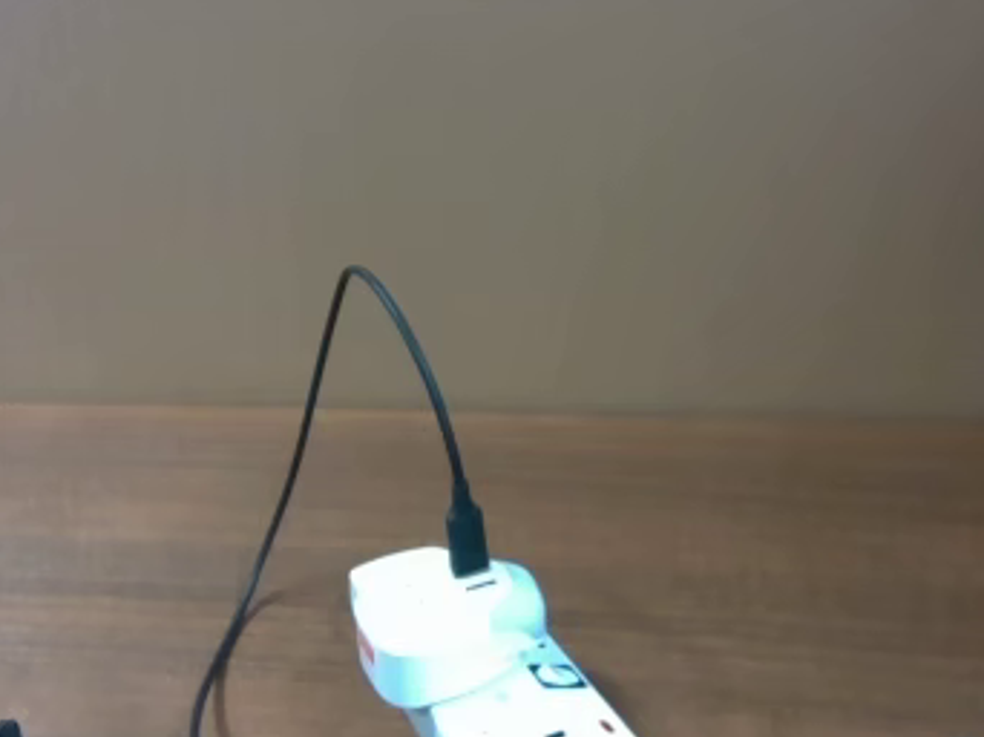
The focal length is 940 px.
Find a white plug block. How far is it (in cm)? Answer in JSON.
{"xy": [447, 629], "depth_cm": 33.6}
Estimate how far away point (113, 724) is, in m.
0.38
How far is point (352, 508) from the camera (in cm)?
53.1
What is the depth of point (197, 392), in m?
0.68
